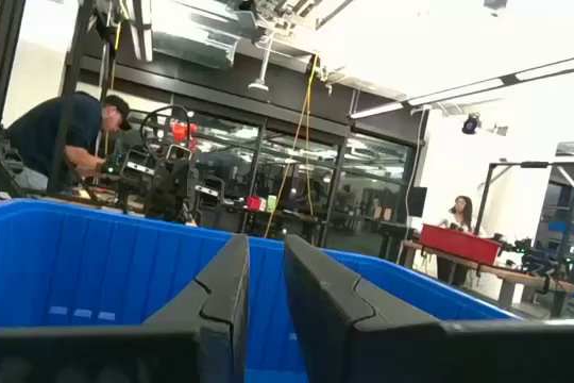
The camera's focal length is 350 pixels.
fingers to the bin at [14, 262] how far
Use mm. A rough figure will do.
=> about 427 mm
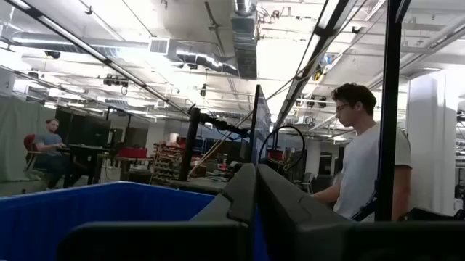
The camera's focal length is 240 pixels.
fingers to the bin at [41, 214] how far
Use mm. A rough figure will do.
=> about 430 mm
